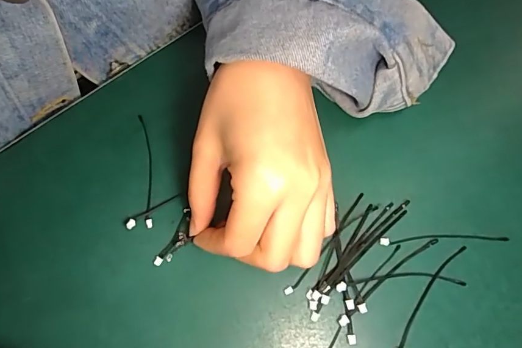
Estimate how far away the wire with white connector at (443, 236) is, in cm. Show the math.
Opposite edges: (378, 242), (507, 237)
Actual span ≈ 7.3 cm
Span in the image = √((507 - 378)² + (242 - 237)²) = 129 px
Focal length ≈ 420 px
Distance = focal length × actual span / span in the image = 420 × 7.3 / 129 = 23.8 cm
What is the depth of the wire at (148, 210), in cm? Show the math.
Opposite edges: (141, 115), (149, 229)
Actual span ≈ 7.0 cm
Span in the image = √((149 - 141)² + (229 - 115)²) = 114 px
Distance = focal length × actual span / span in the image = 420 × 7.0 / 114 = 25.8 cm
